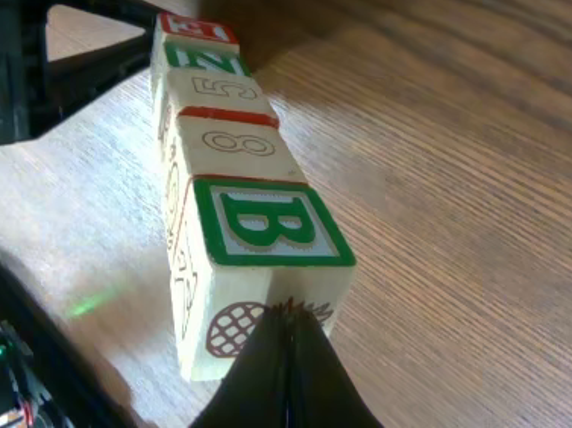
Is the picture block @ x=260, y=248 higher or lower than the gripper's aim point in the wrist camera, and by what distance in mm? up by 16 millimeters
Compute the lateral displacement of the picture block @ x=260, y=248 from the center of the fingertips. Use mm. left by 4 millimeters
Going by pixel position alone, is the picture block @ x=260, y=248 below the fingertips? no
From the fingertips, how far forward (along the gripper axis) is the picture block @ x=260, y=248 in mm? ~5 millimeters
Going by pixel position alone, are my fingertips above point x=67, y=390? yes
